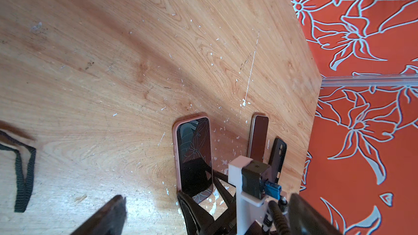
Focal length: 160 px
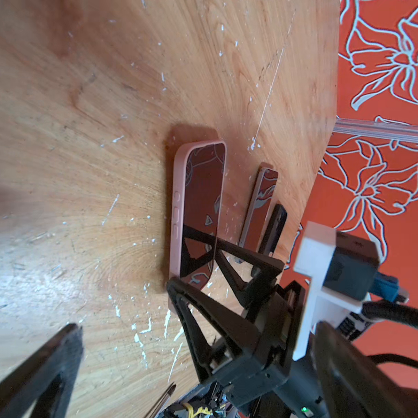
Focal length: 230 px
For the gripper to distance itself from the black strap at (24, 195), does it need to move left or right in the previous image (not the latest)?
right
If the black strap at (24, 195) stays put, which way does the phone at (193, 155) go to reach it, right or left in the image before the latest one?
left
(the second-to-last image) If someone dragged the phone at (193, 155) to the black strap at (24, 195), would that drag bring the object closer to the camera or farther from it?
closer
